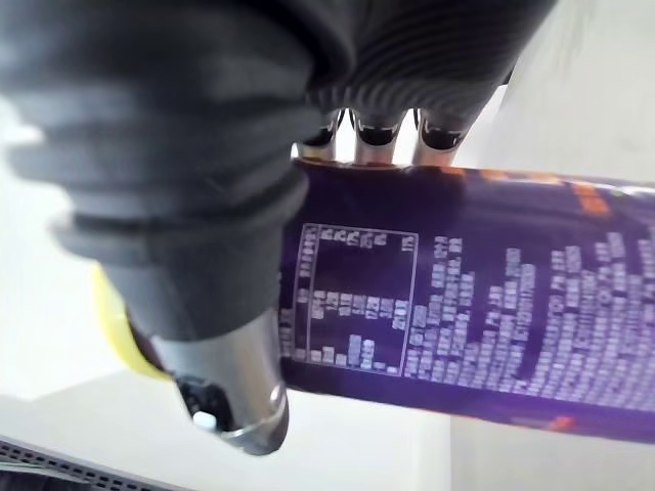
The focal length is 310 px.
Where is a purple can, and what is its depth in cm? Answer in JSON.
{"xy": [476, 294], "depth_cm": 7.7}
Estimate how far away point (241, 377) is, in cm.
6.9
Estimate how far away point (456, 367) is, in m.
0.080
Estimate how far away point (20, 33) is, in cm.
3.6
